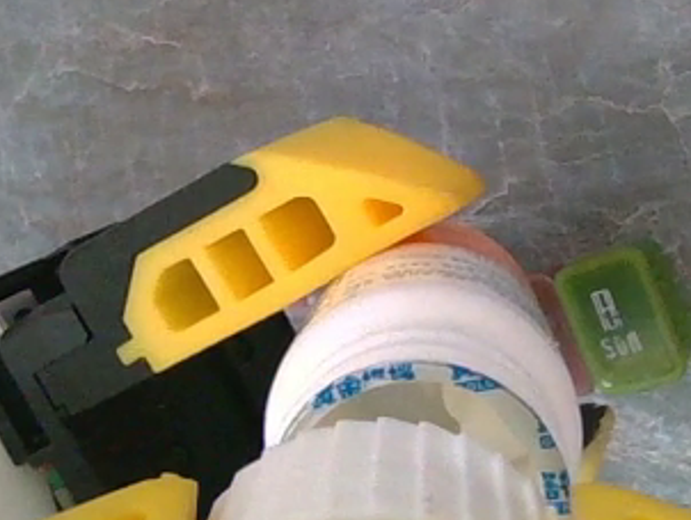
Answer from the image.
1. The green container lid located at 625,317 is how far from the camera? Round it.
0.25 meters.
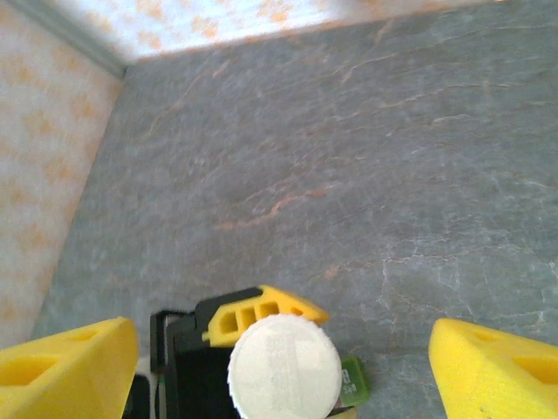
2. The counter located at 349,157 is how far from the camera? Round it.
0.42 meters.
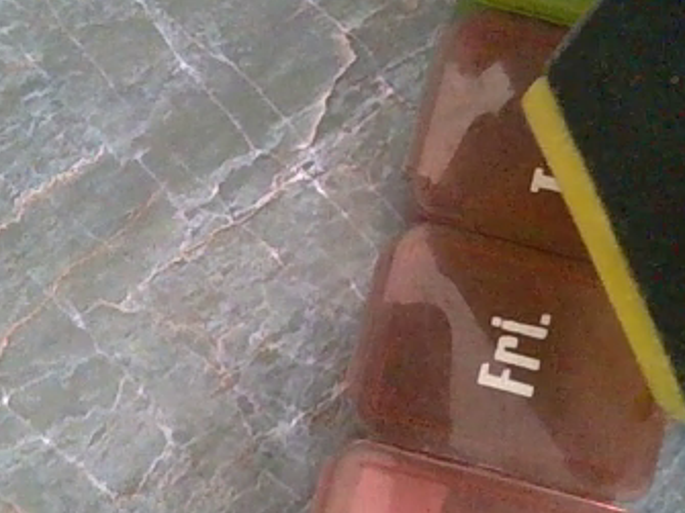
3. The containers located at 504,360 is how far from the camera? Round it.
0.10 meters.
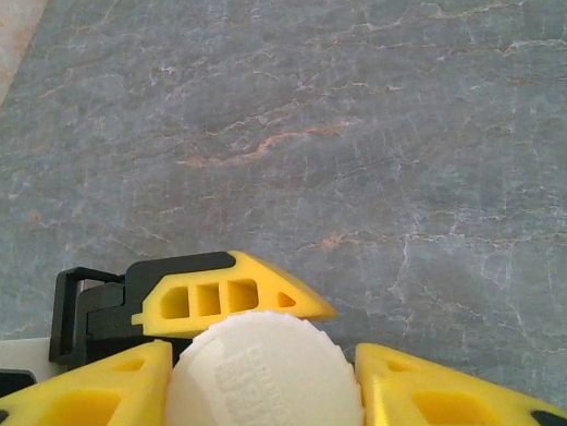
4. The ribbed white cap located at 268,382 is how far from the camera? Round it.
0.08 meters.
